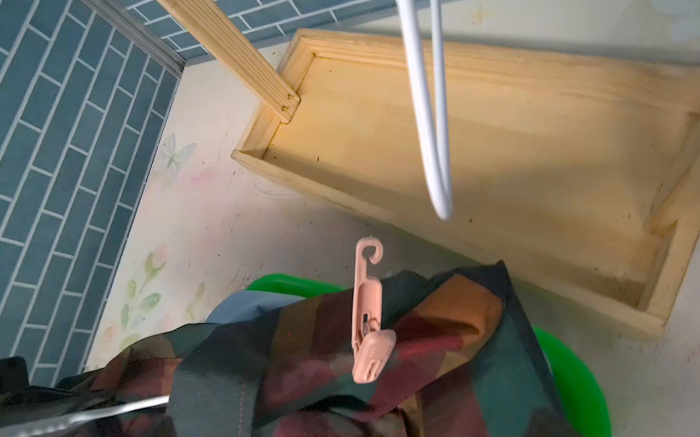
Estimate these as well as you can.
What's the distance to the surface at 44,179 from the camera position?
(a) 13 inches
(b) 26 inches
(c) 52 inches
b
Checking: how far is the surface at 286,241 from my camera right now?
(a) 2 inches
(b) 22 inches
(c) 10 inches
(d) 5 inches
b
Which one is more distant from the lens: the surface at 579,80 or the surface at 109,349?
(a) the surface at 109,349
(b) the surface at 579,80
a
Compare the surface at 277,112 with the surface at 166,175: which one is closer to the camera?
(a) the surface at 277,112
(b) the surface at 166,175
a
what depth is the surface at 498,397 at
(a) 5 inches
(b) 9 inches
b
Measure how far the surface at 109,349 and the surface at 166,175 are from each other.
(a) 7 inches
(b) 12 inches
b
Not the pixel distance, the real one: how far is the surface at 286,241 from the surface at 44,179?
(a) 11 inches
(b) 19 inches
b
